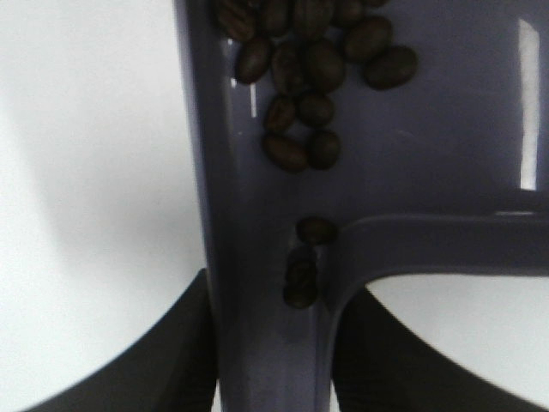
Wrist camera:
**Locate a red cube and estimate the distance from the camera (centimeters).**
I can't find the red cube in this picture.

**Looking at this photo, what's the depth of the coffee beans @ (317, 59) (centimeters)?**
That's 9.2 cm.

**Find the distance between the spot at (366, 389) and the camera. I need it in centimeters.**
It's about 8.1 cm away.

